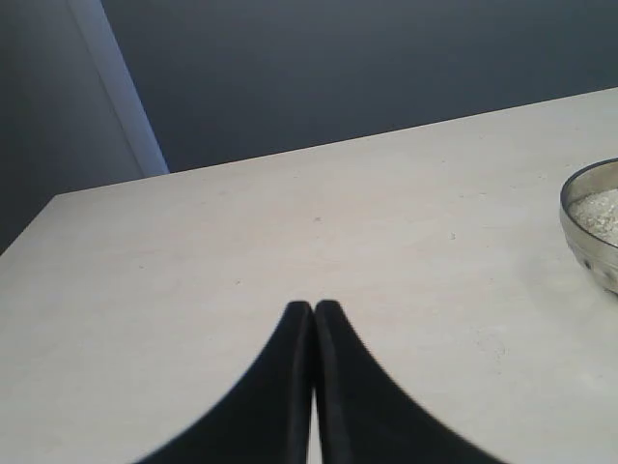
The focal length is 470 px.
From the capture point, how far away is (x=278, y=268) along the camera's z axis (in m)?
0.475

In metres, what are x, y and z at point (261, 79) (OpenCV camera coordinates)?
(-0.094, -0.267, 0.973)

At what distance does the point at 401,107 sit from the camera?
1015 millimetres

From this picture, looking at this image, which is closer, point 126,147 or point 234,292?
point 234,292

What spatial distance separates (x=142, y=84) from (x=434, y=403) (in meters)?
0.871

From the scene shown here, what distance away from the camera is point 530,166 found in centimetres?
54.7

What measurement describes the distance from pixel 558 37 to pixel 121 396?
0.979 m

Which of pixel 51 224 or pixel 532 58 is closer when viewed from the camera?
pixel 51 224

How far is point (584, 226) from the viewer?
15.07 inches

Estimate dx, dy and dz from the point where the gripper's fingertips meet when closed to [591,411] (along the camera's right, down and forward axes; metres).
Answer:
(0.167, 0.088, 0.166)

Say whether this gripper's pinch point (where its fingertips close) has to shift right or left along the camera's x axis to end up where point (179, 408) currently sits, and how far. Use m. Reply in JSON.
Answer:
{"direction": "left", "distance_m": 0.096}

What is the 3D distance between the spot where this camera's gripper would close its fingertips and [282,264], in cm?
36.1

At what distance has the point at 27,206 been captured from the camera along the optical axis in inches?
39.55

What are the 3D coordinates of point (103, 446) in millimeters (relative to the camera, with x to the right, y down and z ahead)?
(-142, 165, 336)

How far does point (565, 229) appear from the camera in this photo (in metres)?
0.359

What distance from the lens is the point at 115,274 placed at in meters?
0.524

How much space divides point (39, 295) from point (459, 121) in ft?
1.920

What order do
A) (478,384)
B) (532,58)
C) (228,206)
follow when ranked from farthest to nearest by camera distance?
(532,58), (228,206), (478,384)

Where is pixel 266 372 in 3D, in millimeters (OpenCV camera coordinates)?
(-7, 28, 82)

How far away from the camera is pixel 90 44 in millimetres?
918

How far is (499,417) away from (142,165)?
0.914m

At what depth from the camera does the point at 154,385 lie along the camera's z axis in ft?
1.233

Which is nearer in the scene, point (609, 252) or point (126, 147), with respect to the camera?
point (609, 252)

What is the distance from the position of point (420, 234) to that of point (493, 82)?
65.0 cm

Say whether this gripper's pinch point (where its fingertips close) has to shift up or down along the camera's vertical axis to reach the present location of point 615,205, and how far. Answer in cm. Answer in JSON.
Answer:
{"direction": "up", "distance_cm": 3.6}

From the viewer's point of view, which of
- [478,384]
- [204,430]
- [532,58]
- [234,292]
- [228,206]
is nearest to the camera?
[204,430]

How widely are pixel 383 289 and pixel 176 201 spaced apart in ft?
1.148
